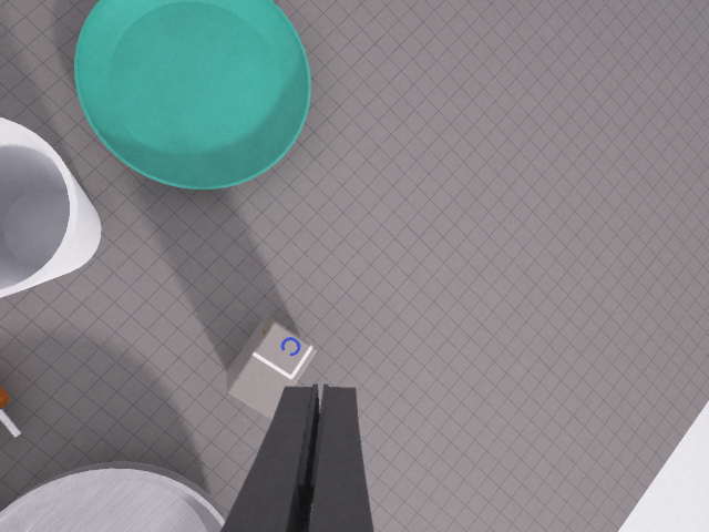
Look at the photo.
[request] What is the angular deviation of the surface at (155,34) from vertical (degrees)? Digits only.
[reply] 90
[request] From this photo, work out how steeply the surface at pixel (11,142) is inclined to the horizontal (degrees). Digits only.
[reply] 83
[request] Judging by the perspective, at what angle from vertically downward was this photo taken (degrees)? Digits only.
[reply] 14
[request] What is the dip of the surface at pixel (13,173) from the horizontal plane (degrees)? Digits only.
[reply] 83
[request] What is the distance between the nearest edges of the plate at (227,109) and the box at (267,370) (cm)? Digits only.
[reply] 8.3
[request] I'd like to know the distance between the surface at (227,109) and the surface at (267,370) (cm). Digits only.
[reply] 17.0
